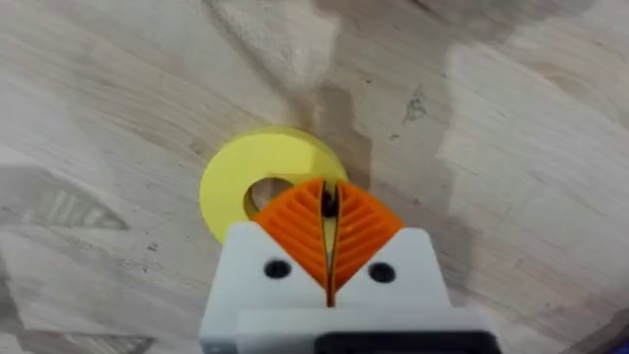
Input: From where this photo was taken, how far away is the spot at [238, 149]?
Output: 19.8cm.
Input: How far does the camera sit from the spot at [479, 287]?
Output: 25.0cm.
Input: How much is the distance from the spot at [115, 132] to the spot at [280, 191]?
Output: 10.4cm.
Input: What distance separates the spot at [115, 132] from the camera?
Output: 21.3cm.
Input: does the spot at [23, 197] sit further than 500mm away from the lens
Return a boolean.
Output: False
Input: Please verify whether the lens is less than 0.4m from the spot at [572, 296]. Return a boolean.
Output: True
